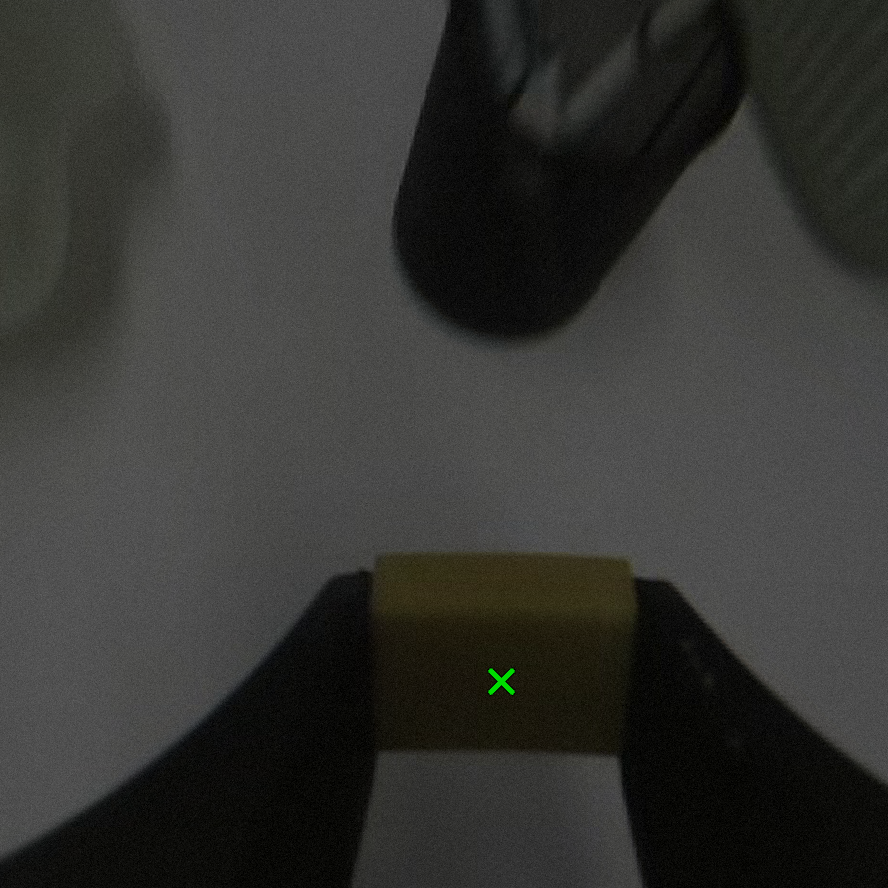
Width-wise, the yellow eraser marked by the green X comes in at 2.9cm.
